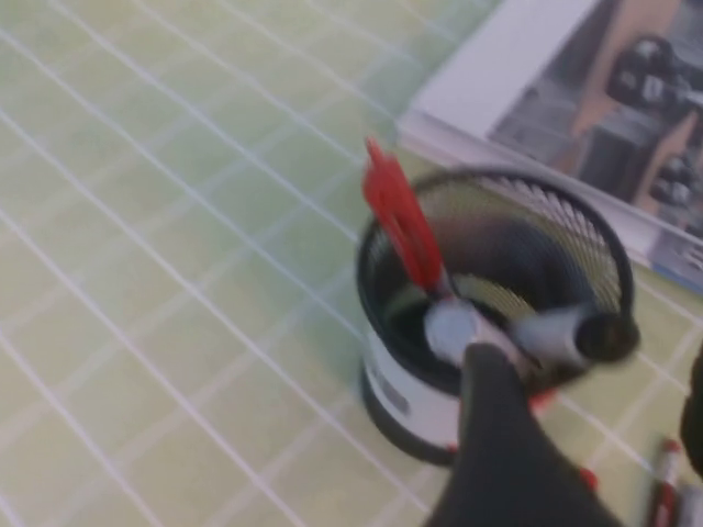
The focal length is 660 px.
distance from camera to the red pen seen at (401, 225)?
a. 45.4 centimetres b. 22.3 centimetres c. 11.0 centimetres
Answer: b
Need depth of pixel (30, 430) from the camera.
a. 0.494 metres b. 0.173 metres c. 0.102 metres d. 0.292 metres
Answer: d
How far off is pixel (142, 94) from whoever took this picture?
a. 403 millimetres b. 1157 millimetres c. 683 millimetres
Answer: a
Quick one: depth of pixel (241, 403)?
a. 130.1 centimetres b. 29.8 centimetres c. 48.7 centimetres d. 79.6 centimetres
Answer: b
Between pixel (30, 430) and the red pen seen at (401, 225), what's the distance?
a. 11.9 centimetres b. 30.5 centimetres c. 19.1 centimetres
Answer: c
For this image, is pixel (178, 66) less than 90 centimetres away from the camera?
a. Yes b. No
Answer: a
